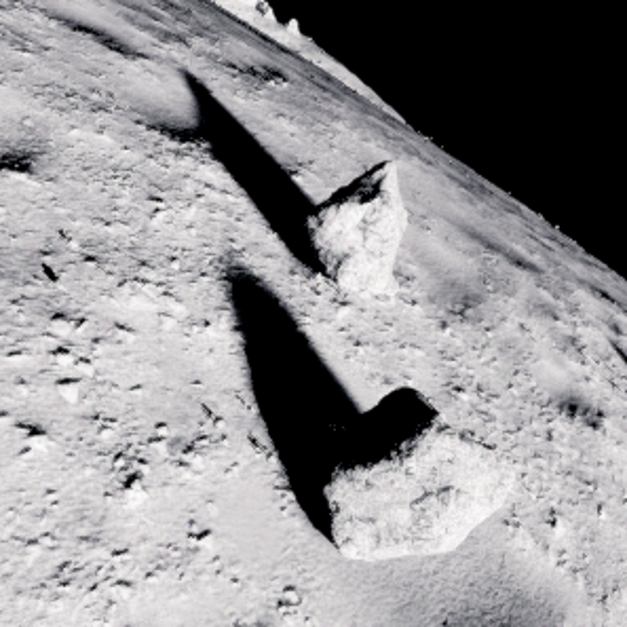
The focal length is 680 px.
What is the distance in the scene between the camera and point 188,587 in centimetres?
201

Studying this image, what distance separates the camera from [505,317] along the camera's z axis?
519 cm

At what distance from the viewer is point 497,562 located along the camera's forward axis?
301cm

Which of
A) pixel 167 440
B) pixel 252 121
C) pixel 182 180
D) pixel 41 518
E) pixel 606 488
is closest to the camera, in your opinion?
pixel 41 518

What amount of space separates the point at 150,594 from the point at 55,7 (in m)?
4.00

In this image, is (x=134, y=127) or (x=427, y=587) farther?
(x=134, y=127)

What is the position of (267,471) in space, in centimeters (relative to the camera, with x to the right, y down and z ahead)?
(-18, 62, 254)

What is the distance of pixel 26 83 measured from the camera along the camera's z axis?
11.1 ft

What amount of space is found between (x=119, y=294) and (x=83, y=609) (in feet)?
4.26

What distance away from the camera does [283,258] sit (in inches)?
146

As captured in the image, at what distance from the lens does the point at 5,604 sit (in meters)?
1.67

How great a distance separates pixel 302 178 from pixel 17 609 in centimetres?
356

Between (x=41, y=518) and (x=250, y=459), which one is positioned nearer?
(x=41, y=518)

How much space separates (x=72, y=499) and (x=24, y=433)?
0.26m

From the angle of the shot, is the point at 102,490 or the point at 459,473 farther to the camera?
the point at 459,473

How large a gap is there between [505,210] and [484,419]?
6.08 meters

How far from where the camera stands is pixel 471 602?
274cm

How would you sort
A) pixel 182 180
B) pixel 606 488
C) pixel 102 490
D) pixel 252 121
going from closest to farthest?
pixel 102 490 → pixel 182 180 → pixel 606 488 → pixel 252 121

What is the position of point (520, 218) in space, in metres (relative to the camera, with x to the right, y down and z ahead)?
(2.84, -1.25, 9.75)

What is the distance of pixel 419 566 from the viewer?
8.84ft

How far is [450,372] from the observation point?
13.1ft

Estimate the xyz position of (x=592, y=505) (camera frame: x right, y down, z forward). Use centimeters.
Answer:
(163, 115, 396)

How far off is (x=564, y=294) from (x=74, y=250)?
16.7ft
